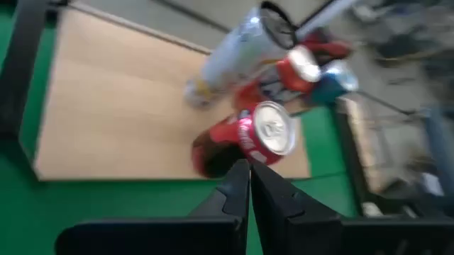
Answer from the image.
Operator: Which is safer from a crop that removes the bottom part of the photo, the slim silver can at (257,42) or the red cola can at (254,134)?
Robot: The slim silver can
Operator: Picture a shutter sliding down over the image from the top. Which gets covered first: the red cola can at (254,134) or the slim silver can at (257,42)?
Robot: The slim silver can
